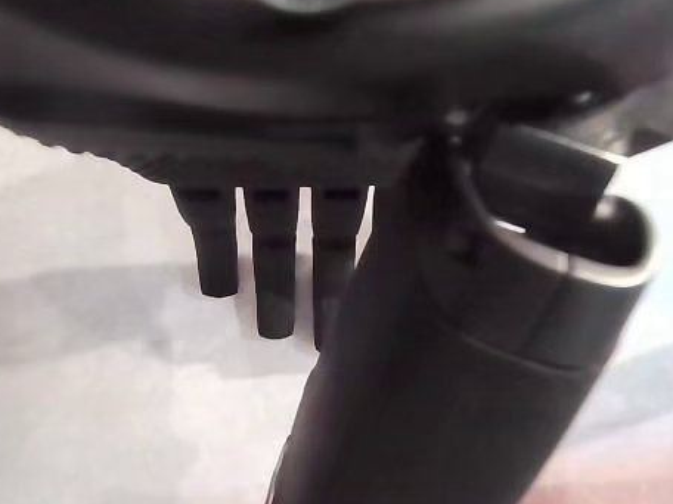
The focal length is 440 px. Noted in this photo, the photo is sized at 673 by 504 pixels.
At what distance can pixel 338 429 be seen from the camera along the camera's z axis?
6.5 centimetres

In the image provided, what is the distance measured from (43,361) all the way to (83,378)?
0.021m

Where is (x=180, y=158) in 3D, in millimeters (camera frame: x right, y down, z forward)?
(-23, -13, 65)

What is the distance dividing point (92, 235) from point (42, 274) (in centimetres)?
3.1

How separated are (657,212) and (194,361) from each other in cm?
19.8

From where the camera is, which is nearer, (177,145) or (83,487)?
(177,145)

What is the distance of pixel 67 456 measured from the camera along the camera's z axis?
0.203 metres

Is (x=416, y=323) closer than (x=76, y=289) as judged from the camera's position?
Yes

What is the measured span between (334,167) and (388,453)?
42 millimetres

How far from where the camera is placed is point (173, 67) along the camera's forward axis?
0.170 feet

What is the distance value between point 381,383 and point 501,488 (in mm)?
23

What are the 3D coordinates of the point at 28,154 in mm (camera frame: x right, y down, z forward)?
(-133, -42, 191)

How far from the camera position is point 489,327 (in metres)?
0.053

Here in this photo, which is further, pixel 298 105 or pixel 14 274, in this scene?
pixel 14 274

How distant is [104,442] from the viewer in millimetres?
201

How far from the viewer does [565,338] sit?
0.052 m

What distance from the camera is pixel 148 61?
52mm

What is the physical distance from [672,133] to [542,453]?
4.8 centimetres

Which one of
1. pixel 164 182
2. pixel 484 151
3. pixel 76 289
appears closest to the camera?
pixel 484 151

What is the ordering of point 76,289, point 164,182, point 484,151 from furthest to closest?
point 76,289, point 164,182, point 484,151

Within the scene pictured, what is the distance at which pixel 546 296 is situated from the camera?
0.167 ft

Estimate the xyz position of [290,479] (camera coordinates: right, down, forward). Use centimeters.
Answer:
(-0.8, 4.1, 7.5)

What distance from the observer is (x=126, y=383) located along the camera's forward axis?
19.7cm
